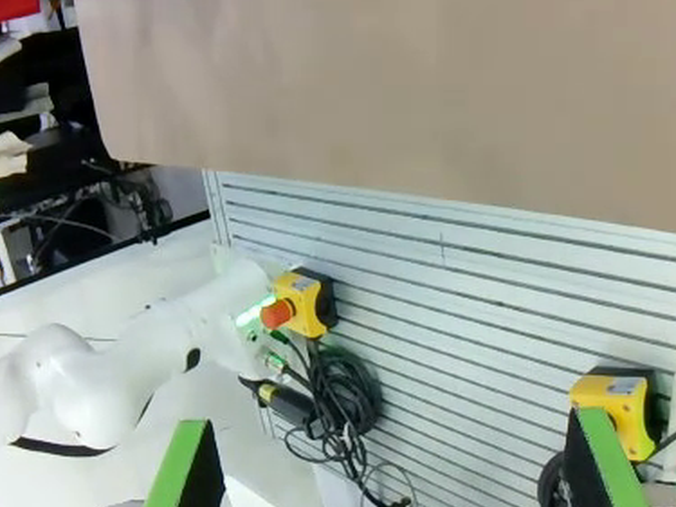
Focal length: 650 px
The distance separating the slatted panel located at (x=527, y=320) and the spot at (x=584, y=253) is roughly 12.0 cm.
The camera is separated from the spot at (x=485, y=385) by 78.8 cm.
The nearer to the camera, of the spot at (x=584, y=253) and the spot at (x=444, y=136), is the spot at (x=444, y=136).
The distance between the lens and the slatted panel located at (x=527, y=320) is 70.2 cm.
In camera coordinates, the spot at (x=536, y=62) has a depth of 43.2 cm.
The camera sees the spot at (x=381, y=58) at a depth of 54.0 cm.
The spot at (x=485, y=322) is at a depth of 74.9 cm.
